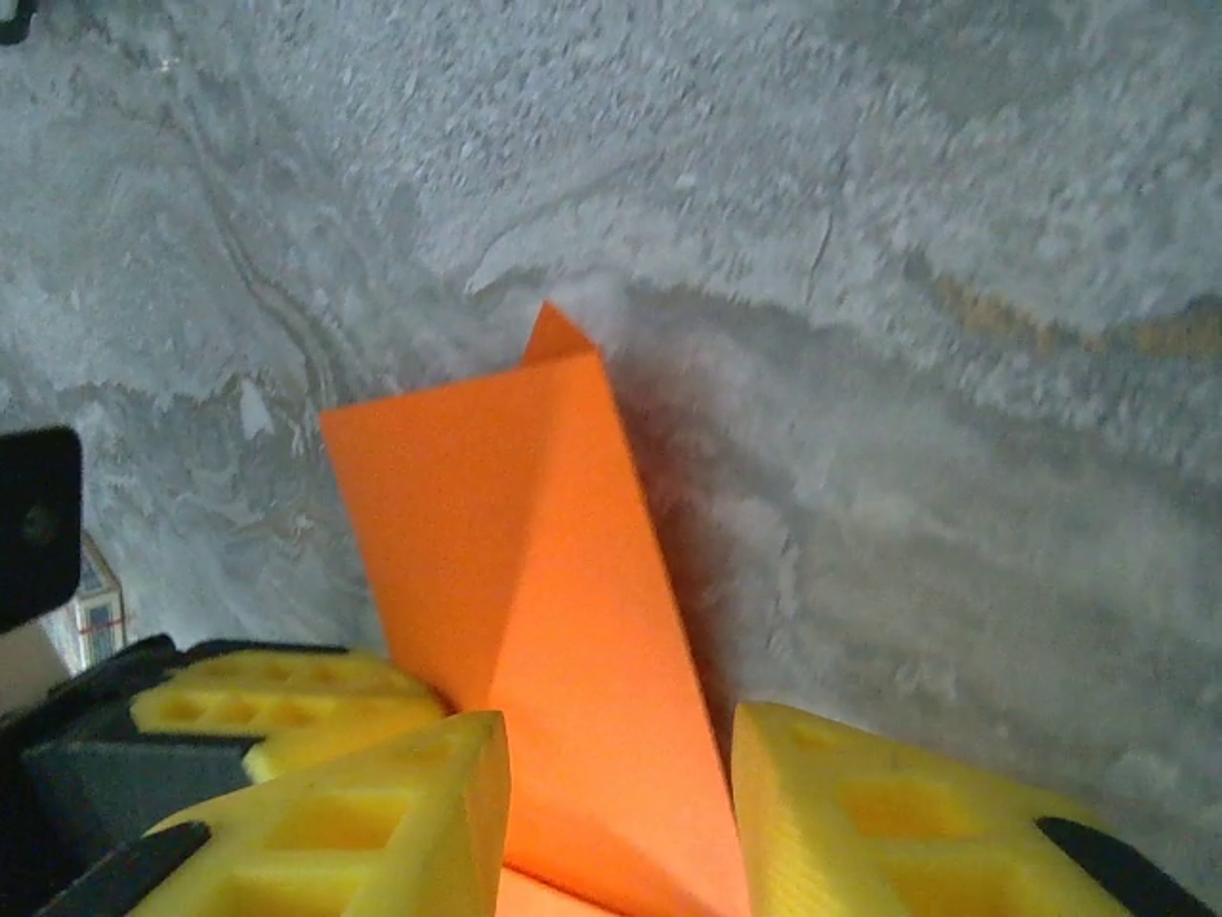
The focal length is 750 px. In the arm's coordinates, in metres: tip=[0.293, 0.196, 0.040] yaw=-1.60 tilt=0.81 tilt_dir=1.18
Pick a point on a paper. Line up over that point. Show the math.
Paper: at (499, 514)
Going straight down, the gripper lands at: (736, 674)
Offset right in the image ≈ -0.045 m
Offset up in the image ≈ 0.019 m
Image right, in the arm's axes = (cos(yaw), sin(yaw)) = (cos(-1.60), sin(-1.60)) = (-0.029, -1.000)
Image up, in the arm's axes = (-sin(yaw), cos(yaw)) = (1.000, -0.029)
Move = offset right · image right + offset up · image up = -0.045 · (-0.029, -1.000) + 0.019 · (1.000, -0.029) = (0.020, 0.044) m
Goal = tip + move = (0.293, 0.196) + (0.020, 0.044) = (0.313, 0.240) m
Distance to move = √(0.020² + 0.044²) = 0.048 m
Lined up already (within 0.02 m)? 0.048 ≥ 0.02, so no
